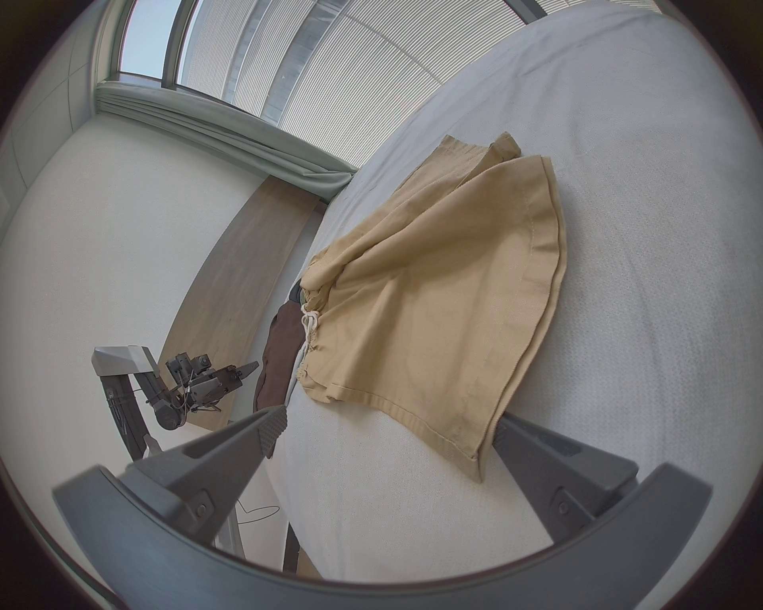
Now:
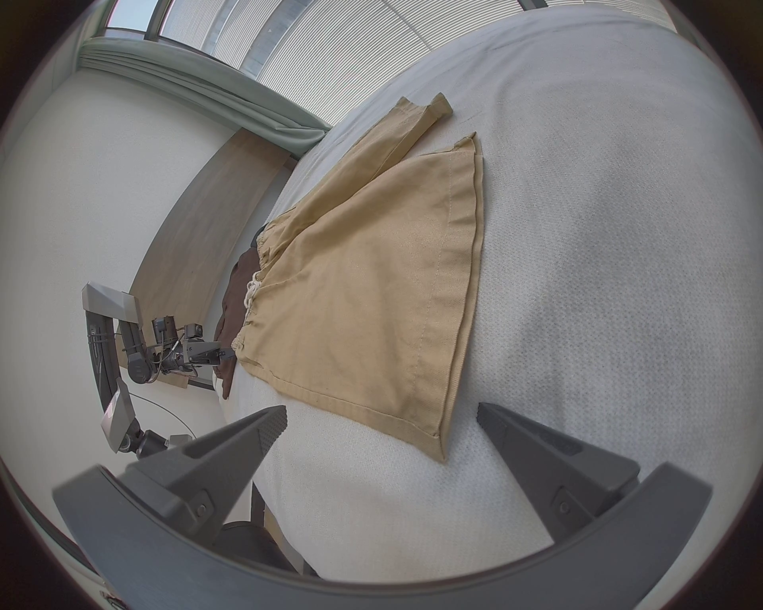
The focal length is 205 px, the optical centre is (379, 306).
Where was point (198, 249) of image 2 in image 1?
[235, 297]
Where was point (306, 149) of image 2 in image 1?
[335, 192]
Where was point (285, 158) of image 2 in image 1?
[315, 203]
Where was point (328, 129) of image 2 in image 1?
[354, 171]
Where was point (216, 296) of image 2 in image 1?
[255, 343]
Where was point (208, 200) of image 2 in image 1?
[243, 248]
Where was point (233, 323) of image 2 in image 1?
[276, 381]
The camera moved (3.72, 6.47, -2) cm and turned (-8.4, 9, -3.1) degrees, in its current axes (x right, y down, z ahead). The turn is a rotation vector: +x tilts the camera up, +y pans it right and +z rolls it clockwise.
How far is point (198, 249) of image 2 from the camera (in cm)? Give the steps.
Same point in image 1: (235, 297)
Lens distortion: too large to triangulate
Estimated depth ≈ 76.5 cm
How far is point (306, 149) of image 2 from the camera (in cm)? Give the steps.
Same point in image 1: (335, 192)
Lens distortion: too large to triangulate
Estimated depth ≈ 102.0 cm
